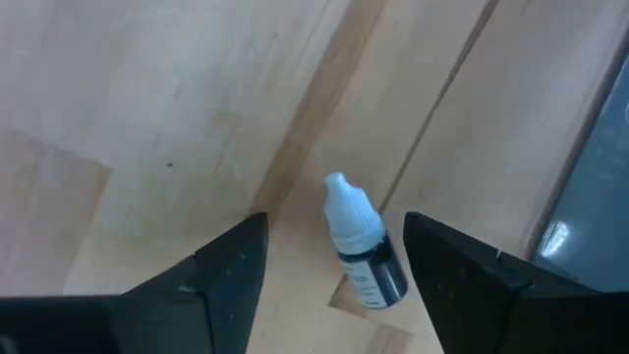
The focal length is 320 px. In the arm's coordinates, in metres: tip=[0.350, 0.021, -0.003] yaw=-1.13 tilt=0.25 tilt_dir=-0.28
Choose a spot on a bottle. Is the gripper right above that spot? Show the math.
Bottle: at (363, 244)
Going straight down, the gripper lands at: (344, 231)
Offset right in the image ≈ 0.003 m
Offset up in the image ≈ 0.000 m
Image right, in the arm's axes = (cos(yaw), sin(yaw)) = (cos(-1.13), sin(-1.13)) = (0.427, -0.904)
Image up, in the arm's axes = (-sin(yaw), cos(yaw)) = (0.904, 0.427)
Move = offset right * image right + offset up * image up = 0.003 * (0.427, -0.904) + 0.000 * (0.904, 0.427) = (0.001, -0.003) m
Goal = tip + move = (0.350, 0.021) + (0.001, -0.003) = (0.351, 0.018) m
Distance to move = sqrt(0.001^2 + (-0.003)^2) = 0.003 m
Lined up (within 0.02 m)? 0.003 < 0.02, so yes
